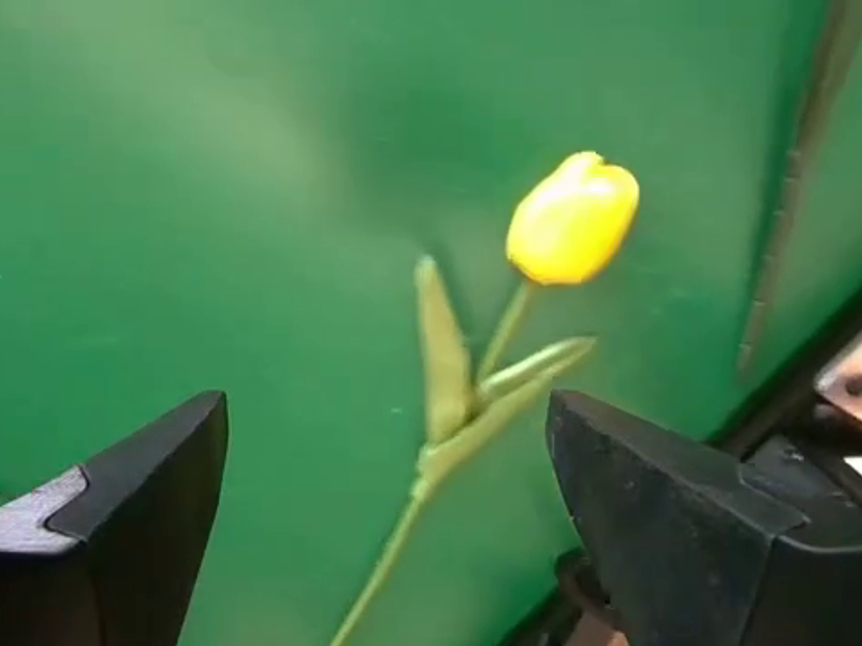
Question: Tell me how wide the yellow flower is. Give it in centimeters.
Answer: about 4.7 centimetres

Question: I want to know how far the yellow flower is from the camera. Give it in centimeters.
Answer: about 19.7 centimetres

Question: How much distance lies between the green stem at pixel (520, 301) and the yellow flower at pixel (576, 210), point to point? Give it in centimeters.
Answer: about 5.4 centimetres

